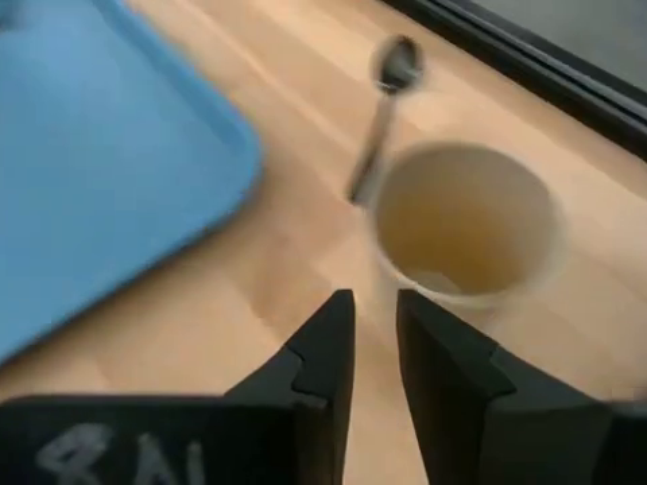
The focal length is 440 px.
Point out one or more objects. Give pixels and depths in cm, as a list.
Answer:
- dark spoon (401, 63): 38.4 cm

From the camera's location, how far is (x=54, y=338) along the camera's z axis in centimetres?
26.7

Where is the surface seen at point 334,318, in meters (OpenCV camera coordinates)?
(0.002, 0.016, 0.089)

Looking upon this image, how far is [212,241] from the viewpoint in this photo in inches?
11.85

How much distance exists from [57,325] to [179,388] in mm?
79

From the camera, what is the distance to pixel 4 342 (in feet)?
0.80

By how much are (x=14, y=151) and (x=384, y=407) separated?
1.127 ft

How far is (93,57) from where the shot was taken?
0.40 m

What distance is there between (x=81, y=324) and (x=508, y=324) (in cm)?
26.4

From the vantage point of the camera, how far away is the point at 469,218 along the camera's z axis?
22.8 cm

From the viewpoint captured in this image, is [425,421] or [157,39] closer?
[425,421]

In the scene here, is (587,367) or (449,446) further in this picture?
(587,367)

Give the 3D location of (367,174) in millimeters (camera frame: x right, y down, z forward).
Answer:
(33, -51, 327)

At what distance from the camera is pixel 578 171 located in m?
0.34

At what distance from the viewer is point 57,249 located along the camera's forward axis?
299mm

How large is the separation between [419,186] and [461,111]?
194mm

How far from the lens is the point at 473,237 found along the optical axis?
0.23 metres

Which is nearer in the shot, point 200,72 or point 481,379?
point 481,379
